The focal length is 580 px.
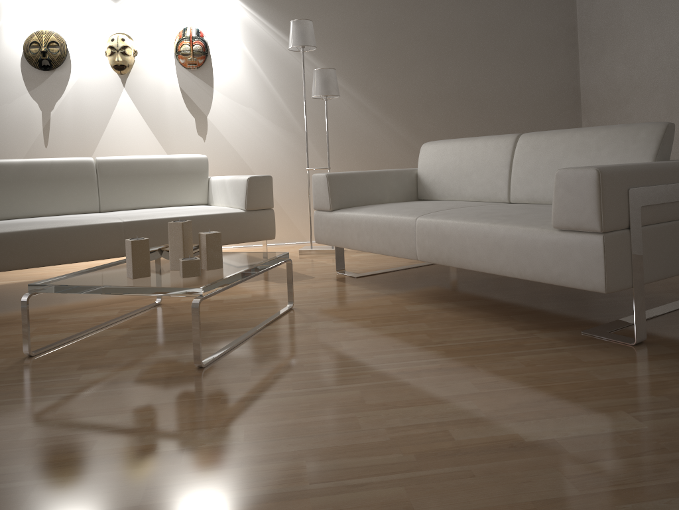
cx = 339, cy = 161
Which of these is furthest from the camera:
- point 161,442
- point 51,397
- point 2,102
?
point 2,102

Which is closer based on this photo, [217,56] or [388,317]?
[388,317]

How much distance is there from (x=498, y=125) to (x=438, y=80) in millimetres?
645

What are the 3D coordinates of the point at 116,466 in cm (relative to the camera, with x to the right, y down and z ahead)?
(-48, 65, 124)

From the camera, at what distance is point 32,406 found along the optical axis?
5.20 ft

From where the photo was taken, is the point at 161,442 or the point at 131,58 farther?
the point at 131,58

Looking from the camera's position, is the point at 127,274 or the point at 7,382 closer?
the point at 7,382

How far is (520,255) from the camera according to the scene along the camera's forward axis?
204 cm

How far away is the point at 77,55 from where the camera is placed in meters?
4.48

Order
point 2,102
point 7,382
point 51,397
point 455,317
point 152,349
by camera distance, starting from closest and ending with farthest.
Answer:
point 51,397
point 7,382
point 152,349
point 455,317
point 2,102

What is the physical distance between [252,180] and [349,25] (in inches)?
74.9

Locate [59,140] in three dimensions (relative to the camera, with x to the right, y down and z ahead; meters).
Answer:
(-2.15, -0.16, 4.45)

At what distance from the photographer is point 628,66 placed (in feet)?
14.4

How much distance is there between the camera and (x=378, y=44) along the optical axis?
481 cm

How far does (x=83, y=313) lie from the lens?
8.68 feet

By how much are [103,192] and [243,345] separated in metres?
1.94

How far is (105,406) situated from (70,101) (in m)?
3.42

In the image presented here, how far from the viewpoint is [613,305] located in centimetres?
237

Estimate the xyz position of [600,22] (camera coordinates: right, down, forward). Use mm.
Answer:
(2120, -1128, 4717)

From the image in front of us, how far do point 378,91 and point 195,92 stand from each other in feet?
4.86

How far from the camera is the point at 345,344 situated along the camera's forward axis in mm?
2005

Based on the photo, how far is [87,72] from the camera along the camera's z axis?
4487mm

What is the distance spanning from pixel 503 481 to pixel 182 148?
152 inches
